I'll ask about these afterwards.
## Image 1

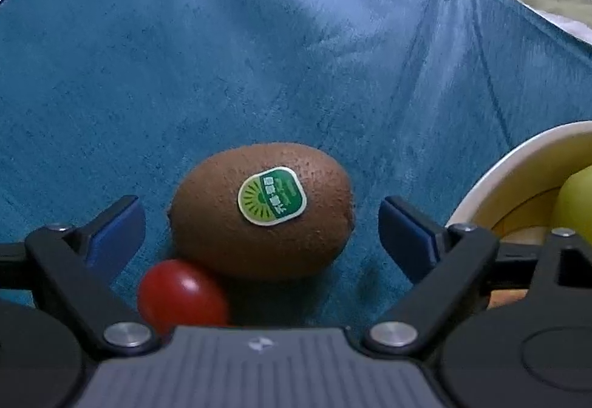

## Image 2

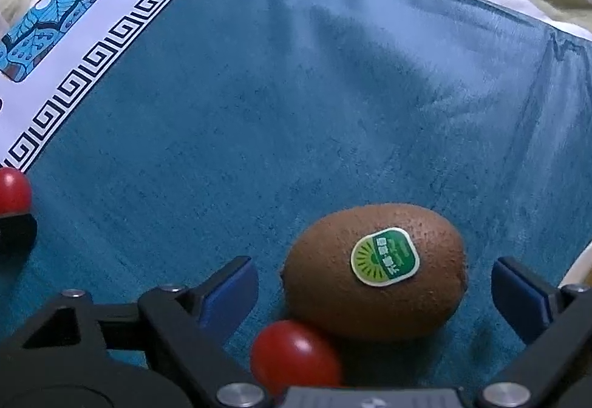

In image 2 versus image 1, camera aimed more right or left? Left
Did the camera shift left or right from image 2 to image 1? Right
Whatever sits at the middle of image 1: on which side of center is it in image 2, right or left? Right
